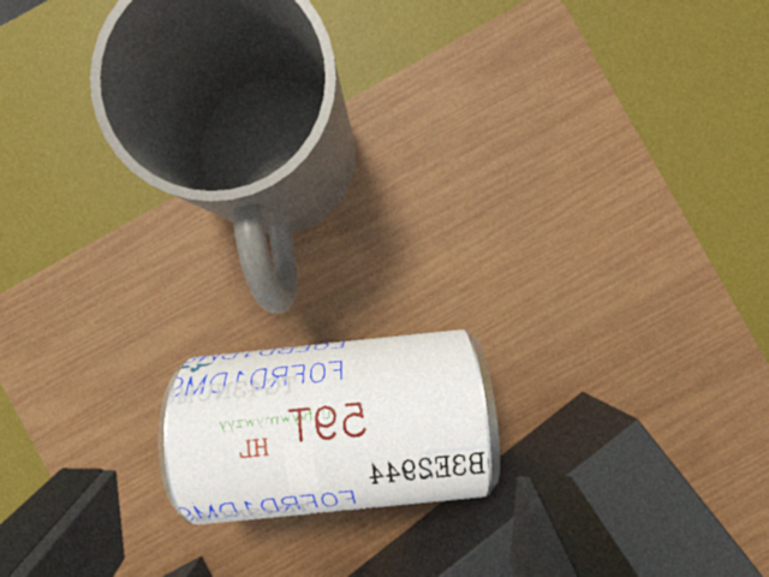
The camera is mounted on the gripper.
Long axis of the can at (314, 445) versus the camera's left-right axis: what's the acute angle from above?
About 6 deg.
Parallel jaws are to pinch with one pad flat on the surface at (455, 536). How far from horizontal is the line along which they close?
About 0 deg.
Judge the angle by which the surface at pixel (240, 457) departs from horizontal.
About 3 deg.
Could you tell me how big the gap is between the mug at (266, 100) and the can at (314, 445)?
About 16 millimeters.
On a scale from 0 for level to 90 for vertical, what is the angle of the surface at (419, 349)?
About 61 deg.
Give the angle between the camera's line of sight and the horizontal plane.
About 89 deg.
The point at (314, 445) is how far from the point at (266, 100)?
About 160 millimeters.
